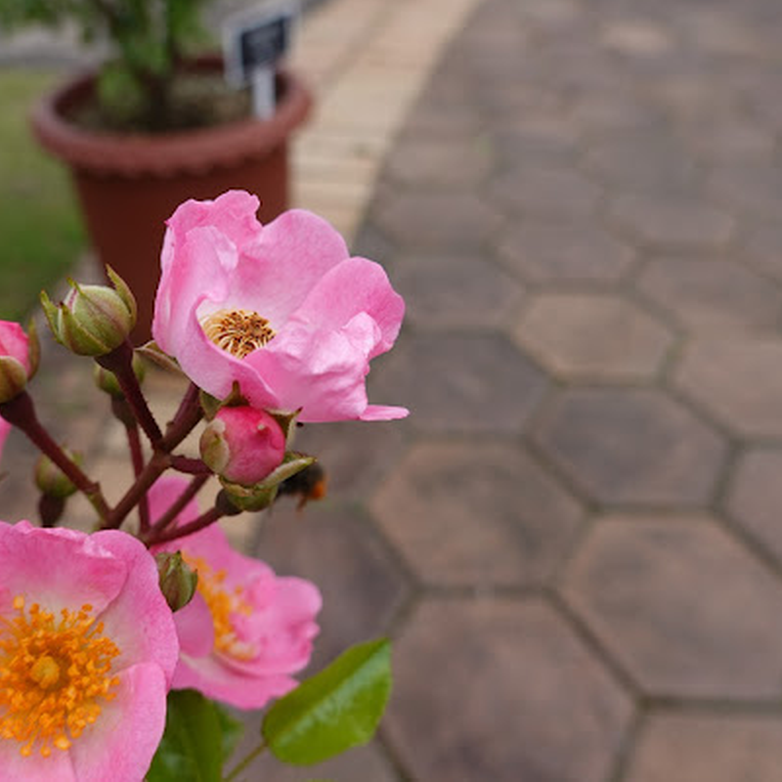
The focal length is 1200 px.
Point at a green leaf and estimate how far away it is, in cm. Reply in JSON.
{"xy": [331, 706], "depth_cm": 21.9}
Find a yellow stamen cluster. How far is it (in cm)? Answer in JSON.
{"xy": [43, 675], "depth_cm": 18.1}
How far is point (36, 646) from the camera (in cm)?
18.3
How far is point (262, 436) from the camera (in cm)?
16.9
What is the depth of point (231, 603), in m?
0.227
